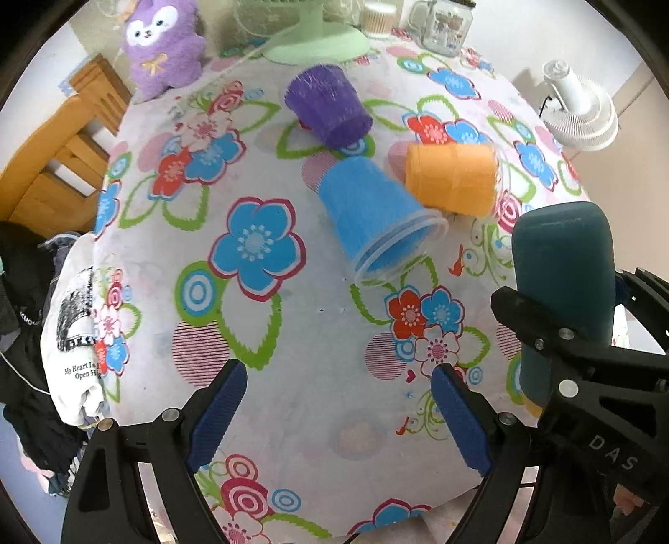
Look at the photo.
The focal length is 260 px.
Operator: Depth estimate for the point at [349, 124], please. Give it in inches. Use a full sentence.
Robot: From the lens, the point at [349, 124] is about 7.7 in away.
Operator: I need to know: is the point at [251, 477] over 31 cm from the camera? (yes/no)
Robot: No
